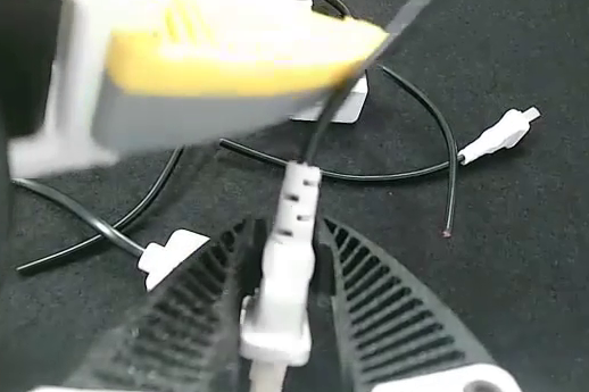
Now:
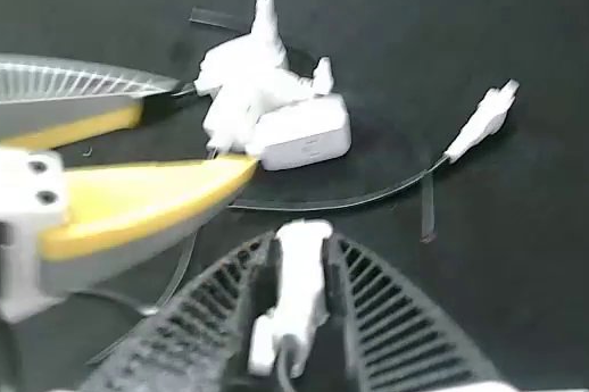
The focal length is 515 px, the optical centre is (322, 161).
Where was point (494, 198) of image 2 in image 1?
[494, 212]
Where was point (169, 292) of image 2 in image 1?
[126, 211]
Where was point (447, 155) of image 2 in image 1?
[461, 154]
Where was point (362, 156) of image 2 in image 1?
[369, 130]
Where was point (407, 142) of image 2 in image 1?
[419, 132]
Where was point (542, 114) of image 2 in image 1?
[555, 145]
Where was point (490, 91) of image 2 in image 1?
[512, 111]
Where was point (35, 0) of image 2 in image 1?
out of view
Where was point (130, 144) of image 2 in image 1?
hidden
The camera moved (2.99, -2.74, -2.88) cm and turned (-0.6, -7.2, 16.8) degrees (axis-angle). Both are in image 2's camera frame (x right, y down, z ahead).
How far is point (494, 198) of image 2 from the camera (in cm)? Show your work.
Same point in image 1: (494, 212)
Lens distortion: small
Corrected for the turn = (494, 212) rotated by (0.6, 7.2, -16.8) degrees = (576, 145)
Parallax in x = 576 - 494 = 82 px
Pixels from centre = 576 - 322 = 254 px
Depth = (focal length · move right - pixels from centre · move ahead) / parallax = (515 · 2.99 - 254 · (-2.88)) / 82 = (1539.85 - (-731.52)) / 82 = 2271.37 / 82 = 27.7 cm
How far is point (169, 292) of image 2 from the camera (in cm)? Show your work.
Same point in image 1: (126, 211)
Lens distortion: small
Corrected for the turn = (126, 211) rotated by (0.6, 7.2, -16.8) degrees = (217, 247)
Parallax in x = 217 - 169 = 48 px
Pixels from centre = 217 - 322 = -105 px
Depth = (focal length · move right - pixels from centre · move ahead) / parallax = (515 · 2.99 - (-105) · (-2.88)) / 48 = (1539.85 - 302.4) / 48 = 1237.45 / 48 = 25.8 cm
